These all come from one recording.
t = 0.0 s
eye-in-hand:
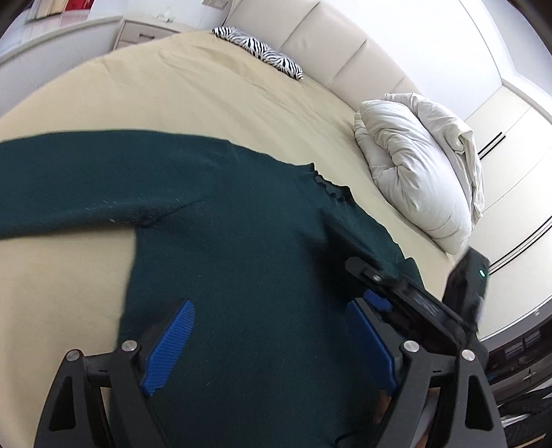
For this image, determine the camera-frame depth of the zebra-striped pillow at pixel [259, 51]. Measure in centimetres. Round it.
About 97 centimetres from the camera.

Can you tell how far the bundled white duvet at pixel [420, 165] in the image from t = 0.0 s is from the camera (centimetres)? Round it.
Estimated at 55 centimetres.

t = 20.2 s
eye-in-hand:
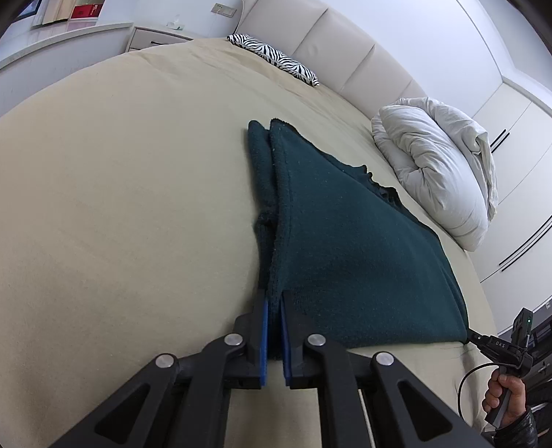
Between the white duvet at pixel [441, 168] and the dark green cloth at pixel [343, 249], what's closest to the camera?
The dark green cloth.

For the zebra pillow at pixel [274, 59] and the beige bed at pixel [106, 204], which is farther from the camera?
the zebra pillow

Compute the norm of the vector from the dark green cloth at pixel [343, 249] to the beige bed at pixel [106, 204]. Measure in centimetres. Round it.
Estimated: 17 centimetres.

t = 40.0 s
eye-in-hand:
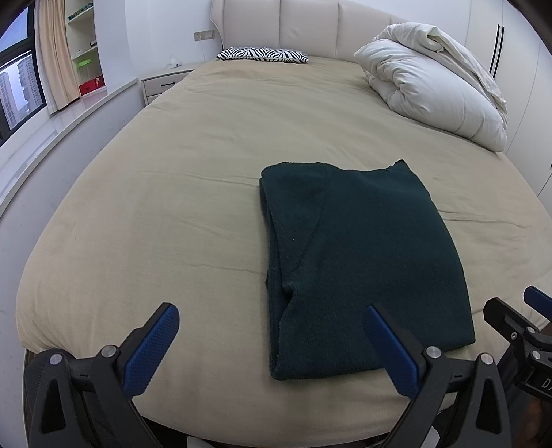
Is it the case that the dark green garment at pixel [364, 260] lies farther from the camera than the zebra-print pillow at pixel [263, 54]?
nope

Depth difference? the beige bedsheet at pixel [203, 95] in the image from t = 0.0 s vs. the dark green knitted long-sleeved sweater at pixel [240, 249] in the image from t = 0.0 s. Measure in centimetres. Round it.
About 16 centimetres further away.

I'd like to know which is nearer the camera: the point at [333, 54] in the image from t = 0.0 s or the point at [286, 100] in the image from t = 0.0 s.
The nearer one is the point at [286, 100] in the image from t = 0.0 s.

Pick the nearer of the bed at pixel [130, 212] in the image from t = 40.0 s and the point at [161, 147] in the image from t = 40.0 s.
The bed at pixel [130, 212] in the image from t = 40.0 s is in front.

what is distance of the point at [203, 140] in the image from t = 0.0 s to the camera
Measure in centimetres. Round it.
Its depth is about 26 centimetres.

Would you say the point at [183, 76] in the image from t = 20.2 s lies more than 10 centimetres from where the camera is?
yep

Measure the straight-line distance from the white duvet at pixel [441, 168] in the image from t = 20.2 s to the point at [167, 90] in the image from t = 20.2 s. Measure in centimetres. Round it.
Around 72 centimetres.

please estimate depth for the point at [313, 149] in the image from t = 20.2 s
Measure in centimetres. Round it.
Looks like 27 centimetres.

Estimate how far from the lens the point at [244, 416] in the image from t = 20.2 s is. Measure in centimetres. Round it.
I'd say 7 centimetres.

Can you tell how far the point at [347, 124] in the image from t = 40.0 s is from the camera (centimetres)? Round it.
It's 49 centimetres away.

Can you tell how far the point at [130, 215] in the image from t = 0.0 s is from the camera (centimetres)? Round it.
Looks like 15 centimetres.

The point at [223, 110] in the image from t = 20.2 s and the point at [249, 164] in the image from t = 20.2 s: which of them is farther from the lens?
The point at [223, 110] in the image from t = 20.2 s is the more distant one.

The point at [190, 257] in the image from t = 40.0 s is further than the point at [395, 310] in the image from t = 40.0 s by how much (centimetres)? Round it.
Around 5 centimetres, I think.

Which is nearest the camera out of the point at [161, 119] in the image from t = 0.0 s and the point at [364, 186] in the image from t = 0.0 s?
The point at [161, 119] in the image from t = 0.0 s, it seems.

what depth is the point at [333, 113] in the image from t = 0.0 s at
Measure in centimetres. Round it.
Around 102 centimetres.

